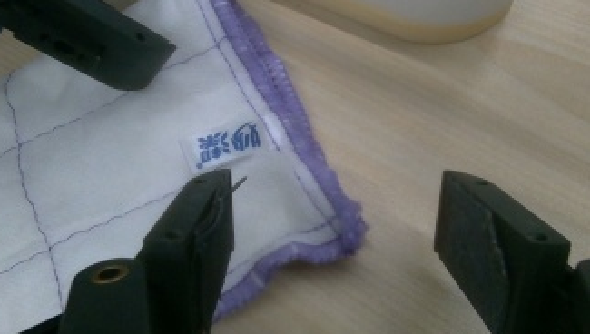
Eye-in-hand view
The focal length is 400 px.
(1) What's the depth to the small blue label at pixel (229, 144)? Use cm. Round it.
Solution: 13 centimetres
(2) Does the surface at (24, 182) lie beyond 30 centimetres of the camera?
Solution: No
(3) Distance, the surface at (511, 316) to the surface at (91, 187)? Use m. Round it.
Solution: 0.14 metres
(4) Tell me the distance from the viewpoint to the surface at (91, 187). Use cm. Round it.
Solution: 14 centimetres
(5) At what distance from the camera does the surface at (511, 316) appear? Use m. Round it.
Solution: 0.07 metres
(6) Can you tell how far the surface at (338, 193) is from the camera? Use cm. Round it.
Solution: 12 centimetres
